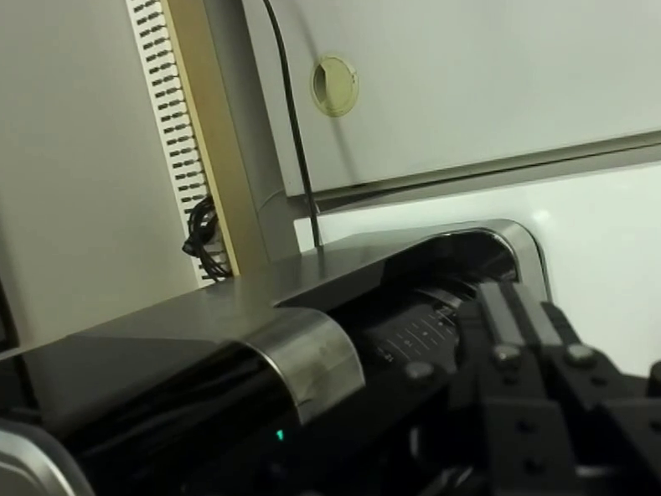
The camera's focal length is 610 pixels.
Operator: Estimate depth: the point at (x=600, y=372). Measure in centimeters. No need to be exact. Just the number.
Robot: 12
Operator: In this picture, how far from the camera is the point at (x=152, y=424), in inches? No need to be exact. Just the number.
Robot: 9
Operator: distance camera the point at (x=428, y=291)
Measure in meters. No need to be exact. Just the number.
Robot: 0.42
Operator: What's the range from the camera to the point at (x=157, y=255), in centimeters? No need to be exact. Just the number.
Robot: 68
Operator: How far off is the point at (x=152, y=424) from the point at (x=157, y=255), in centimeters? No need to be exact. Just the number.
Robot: 48
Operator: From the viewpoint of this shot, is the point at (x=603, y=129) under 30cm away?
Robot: No
